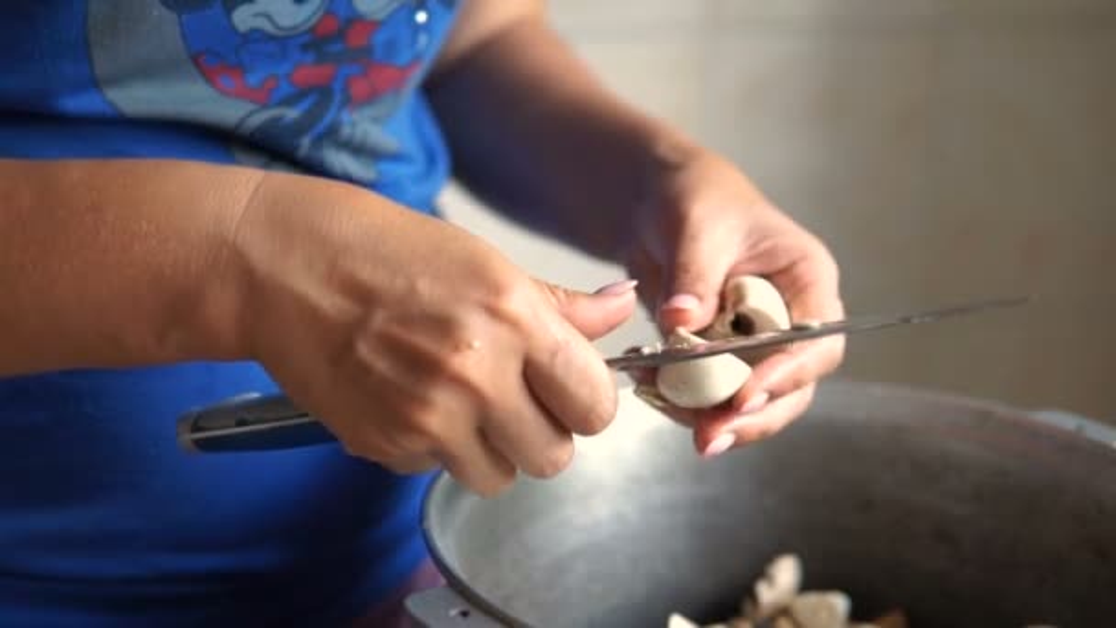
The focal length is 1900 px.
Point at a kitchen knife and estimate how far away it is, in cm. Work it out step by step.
Position in the image: (303, 430)
Edge pixels: (178, 437), (1023, 298)
Apparent size = √((1023 − 178)² + (437 − 298)²) = 856 px
Physical size ≈ 27.1 cm
Depth = focal length × physical size ÷ apparent size = 1900 × 27.1 ÷ 856 = 60.2 cm
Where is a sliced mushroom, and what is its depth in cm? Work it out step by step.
Position in the image: (700, 375)
Edge pixels: (658, 373), (746, 379)
Apparent size = √((746 − 658)² + (379 − 373)²) = 88 px
Physical size ≈ 3.0 cm
Depth = focal length × physical size ÷ apparent size = 1900 × 3.0 ÷ 88 = 64.8 cm
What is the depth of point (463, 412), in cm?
56.9
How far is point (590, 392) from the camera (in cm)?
57.6
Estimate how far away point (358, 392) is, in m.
0.567
